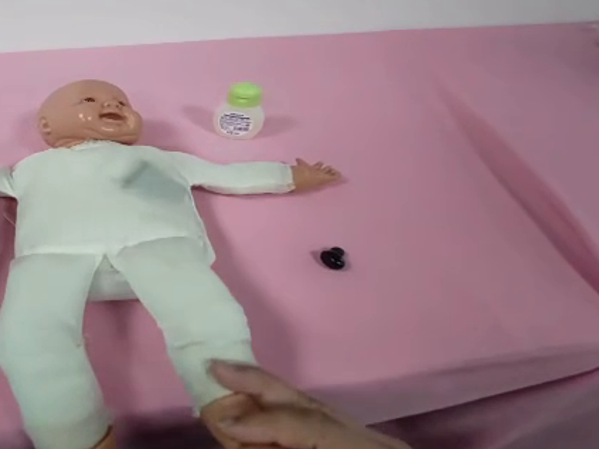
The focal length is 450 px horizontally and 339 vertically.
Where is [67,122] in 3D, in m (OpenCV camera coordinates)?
(-0.217, -0.125, 0.414)

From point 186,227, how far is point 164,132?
0.817ft

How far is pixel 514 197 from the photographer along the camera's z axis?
639mm

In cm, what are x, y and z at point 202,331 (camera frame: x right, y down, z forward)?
(-5.9, 8.8, 31.7)

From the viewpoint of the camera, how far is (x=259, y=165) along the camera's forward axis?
50.6 cm

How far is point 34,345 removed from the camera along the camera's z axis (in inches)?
11.22

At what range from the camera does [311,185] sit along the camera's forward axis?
1.777ft

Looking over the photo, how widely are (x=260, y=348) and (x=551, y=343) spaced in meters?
0.22

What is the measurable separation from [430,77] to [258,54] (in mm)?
275

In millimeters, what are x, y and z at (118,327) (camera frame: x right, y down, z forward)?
(-133, 110, 371)

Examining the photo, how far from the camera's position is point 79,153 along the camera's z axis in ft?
1.36

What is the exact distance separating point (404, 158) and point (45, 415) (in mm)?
521

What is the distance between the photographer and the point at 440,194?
0.60 meters

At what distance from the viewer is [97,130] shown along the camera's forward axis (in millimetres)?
421

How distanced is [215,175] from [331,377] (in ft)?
0.74

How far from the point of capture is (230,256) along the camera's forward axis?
45.8 cm

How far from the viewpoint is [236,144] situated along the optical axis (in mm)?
594
